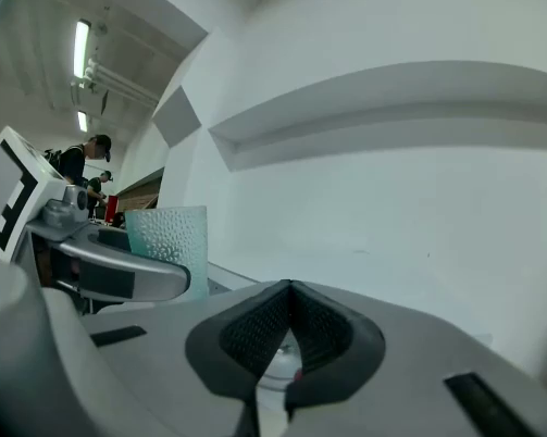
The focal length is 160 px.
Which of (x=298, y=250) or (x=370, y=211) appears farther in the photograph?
(x=298, y=250)

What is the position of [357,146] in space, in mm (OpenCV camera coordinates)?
(250, -216, 422)

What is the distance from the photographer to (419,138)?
31.3 centimetres

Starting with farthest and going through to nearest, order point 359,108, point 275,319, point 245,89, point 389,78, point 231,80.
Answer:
point 231,80
point 245,89
point 359,108
point 389,78
point 275,319

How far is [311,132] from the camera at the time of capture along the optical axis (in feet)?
1.702

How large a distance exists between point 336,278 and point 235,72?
3.098 feet

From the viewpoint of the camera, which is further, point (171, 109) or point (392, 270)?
point (171, 109)

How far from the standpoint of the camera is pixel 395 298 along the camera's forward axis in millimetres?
334

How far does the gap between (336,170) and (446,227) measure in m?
0.343

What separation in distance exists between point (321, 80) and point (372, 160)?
265mm

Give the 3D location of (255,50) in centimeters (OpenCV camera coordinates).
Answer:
(-11.7, -77.5, 54.3)

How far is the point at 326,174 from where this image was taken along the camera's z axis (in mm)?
476

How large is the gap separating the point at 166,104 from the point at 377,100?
3.017 feet

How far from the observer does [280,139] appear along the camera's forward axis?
1.969ft

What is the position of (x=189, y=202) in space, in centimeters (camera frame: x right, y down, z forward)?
(-33.9, -5.8, 63.9)

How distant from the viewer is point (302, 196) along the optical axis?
1.702 ft

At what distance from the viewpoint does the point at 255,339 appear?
0.078 metres

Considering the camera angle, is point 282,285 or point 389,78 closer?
point 282,285

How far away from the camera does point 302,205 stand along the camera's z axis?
0.516 m

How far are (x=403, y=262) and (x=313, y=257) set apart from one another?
24.9 centimetres

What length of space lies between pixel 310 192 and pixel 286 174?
0.398 ft

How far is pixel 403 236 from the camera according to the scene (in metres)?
0.338

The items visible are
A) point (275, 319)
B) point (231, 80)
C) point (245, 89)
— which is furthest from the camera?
point (231, 80)
